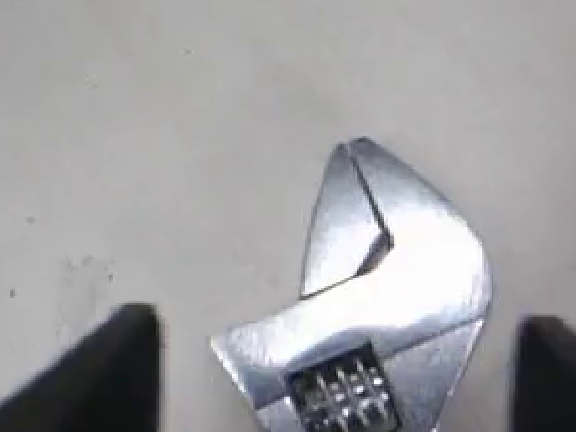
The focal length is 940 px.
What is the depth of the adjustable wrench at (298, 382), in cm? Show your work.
True size ≈ 4.0 cm
Opposite edges: (222, 364), (438, 417)
Size in pixels = √((438 − 222)² + (417 − 364)²) = 222 px
Depth = focal length × true size ÷ size in pixels = 940 × 4.0 ÷ 222 = 16.9 cm
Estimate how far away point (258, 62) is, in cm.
19.0
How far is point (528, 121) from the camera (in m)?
0.184
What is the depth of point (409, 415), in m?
0.168
